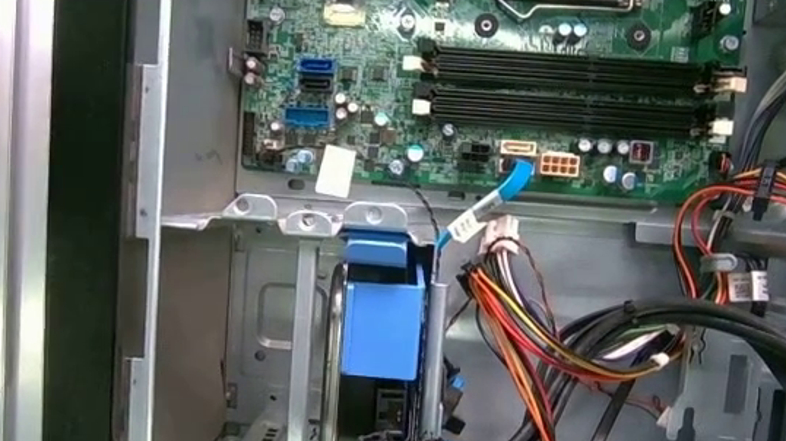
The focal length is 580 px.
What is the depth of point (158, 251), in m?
0.152
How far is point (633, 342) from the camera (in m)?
0.271
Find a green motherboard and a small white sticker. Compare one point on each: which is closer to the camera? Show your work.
Green motherboard: at (484, 104), depth ≈ 28.9 cm
Small white sticker: at (333, 171), depth ≈ 24.5 cm
Compare the depths: 24.5 < 28.9
Closer: small white sticker
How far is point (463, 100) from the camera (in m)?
0.289
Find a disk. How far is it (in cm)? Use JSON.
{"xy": [382, 324], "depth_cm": 16.1}
